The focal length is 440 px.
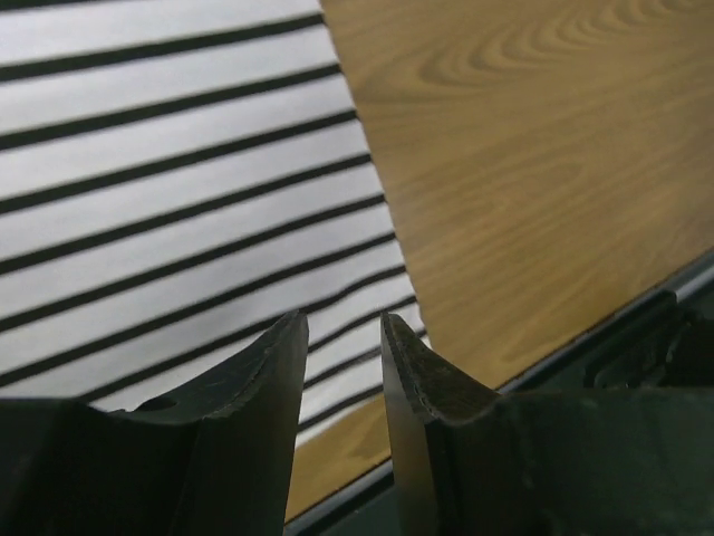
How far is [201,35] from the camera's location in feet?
0.512

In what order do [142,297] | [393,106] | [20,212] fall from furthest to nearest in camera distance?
[393,106] > [142,297] > [20,212]

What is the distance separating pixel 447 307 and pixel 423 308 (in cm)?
1.6

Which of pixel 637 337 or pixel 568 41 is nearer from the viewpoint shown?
pixel 568 41

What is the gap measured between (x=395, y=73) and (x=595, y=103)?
137 mm

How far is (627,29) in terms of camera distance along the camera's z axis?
25.2 cm

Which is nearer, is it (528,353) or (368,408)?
(368,408)

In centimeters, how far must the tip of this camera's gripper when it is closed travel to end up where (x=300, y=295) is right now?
5.3

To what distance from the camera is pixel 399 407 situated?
93 mm

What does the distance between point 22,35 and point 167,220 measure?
70mm

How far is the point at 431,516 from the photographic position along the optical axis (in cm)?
6.8

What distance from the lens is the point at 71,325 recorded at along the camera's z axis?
0.521 ft

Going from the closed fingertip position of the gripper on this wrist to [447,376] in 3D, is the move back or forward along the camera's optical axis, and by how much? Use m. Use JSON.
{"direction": "back", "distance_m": 0.061}

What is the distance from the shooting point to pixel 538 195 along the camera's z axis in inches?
9.84

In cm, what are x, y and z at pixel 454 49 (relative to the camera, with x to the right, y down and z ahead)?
(4.4, -10.6, 20.4)

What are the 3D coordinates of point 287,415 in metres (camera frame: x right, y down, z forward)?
(-0.019, 0.037, 0.115)

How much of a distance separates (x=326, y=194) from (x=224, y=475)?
0.470 ft

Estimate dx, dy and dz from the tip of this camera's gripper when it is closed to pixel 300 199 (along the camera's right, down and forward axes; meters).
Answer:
(-0.020, -0.048, 0.038)

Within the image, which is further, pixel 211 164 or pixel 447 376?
pixel 211 164

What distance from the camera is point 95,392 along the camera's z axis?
168mm

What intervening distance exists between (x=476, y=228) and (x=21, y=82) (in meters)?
0.200

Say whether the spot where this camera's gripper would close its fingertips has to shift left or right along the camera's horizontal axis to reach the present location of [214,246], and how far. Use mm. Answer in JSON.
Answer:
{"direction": "left", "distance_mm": 53}

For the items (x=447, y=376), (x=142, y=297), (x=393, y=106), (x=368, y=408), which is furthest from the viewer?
(x=368, y=408)

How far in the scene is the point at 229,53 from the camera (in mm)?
162

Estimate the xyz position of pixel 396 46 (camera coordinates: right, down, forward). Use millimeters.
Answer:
(16, -100, 191)

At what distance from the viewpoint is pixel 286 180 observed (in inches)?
7.19

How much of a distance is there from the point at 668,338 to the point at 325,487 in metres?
0.283
